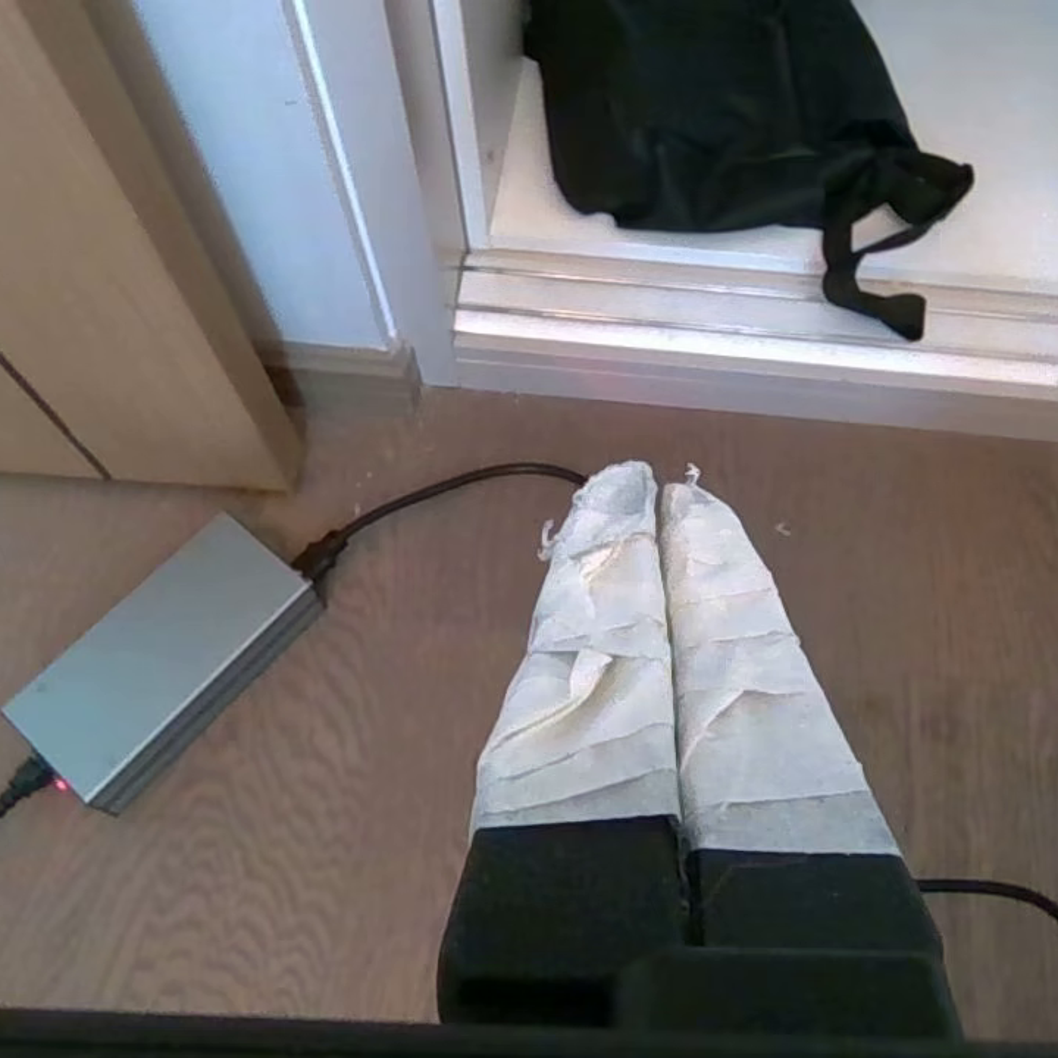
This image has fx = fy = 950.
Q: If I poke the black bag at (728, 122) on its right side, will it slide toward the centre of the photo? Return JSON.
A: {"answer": "yes"}
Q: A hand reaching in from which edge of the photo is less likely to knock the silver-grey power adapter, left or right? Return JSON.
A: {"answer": "right"}
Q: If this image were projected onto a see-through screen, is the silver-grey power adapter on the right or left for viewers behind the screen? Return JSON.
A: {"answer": "right"}
